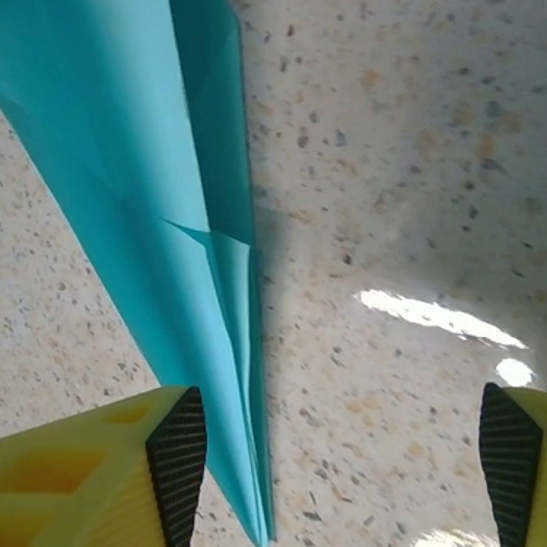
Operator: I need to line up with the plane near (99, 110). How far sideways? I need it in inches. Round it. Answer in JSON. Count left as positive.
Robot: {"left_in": 2}
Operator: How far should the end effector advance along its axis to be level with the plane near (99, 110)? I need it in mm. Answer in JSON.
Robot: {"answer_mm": 59}
